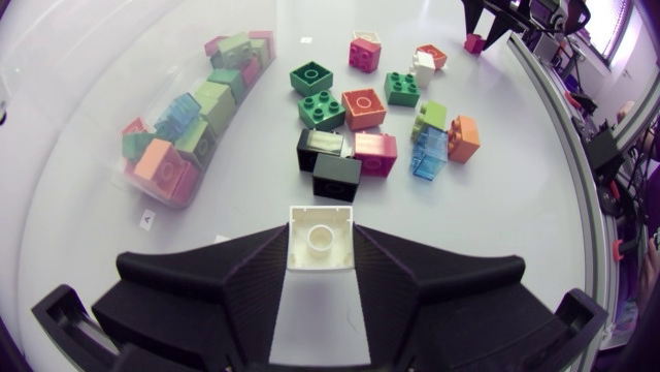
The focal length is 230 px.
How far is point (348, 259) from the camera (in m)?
0.109
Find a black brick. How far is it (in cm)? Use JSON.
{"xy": [337, 176], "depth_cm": 15.3}
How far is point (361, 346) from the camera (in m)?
0.123
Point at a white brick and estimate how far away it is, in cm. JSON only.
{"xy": [321, 237], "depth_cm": 11.4}
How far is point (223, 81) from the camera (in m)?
0.178
